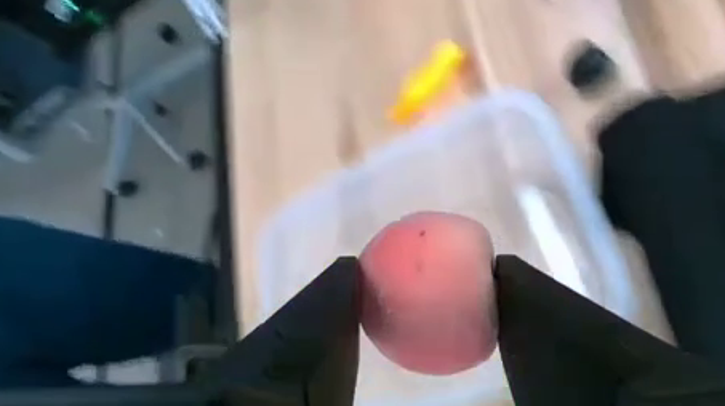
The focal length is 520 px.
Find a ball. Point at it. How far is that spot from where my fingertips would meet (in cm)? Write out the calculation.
Where the fingertips would meet: at (435, 277), depth ≈ 10.9 cm
Ball: at (426, 259), depth ≈ 9.6 cm
Forward = object depth - fingertip depth = 9.6 - 10.9 = -1.3 cm
Right of the fingertips ≈ -0.3 cm
Down from the fingertips ≈ -0.5 cm
Total distance = √(forward² + right² + down²) = √((-1.3)² + (-0.3)² + (-0.5)²) = 1.4 cm
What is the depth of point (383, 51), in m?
0.386
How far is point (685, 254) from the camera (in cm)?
23.4
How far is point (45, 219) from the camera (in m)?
2.232
